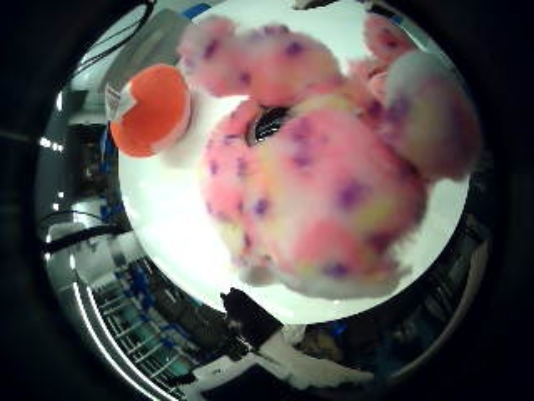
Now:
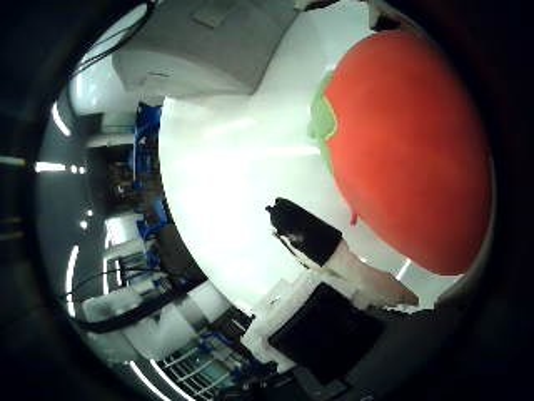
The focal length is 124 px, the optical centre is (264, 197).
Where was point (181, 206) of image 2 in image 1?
[122, 171]
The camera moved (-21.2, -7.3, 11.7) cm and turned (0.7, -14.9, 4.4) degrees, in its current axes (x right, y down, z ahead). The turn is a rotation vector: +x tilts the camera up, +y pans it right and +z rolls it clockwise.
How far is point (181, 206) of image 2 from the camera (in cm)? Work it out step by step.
In image 1: (122, 171)
Lens distortion: too large to triangulate
Estimated depth: about 27.9 cm
